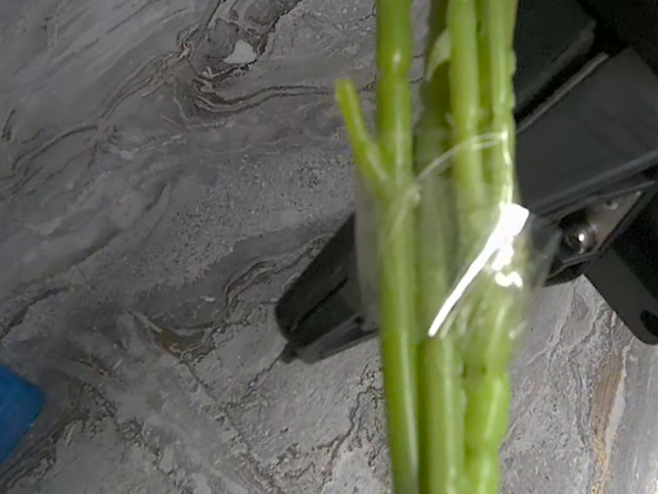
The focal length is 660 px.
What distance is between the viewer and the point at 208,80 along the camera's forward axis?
0.451 meters

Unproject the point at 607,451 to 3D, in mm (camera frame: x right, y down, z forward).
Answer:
(153, 104, 332)

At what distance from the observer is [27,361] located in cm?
37.0

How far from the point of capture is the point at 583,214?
130 millimetres

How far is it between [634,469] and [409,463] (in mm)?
310

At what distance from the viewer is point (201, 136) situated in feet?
1.413

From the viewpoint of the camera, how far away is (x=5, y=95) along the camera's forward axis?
1.465 ft

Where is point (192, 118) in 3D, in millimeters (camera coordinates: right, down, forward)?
(-78, -74, 437)

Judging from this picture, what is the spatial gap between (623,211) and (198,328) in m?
0.281

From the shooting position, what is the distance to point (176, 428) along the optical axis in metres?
0.351

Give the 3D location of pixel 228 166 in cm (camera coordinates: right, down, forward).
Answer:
(-5.5, -4.5, 42.0)

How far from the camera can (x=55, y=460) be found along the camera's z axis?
0.347m

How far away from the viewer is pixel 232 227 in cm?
40.2

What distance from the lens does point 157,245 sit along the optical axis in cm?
39.8
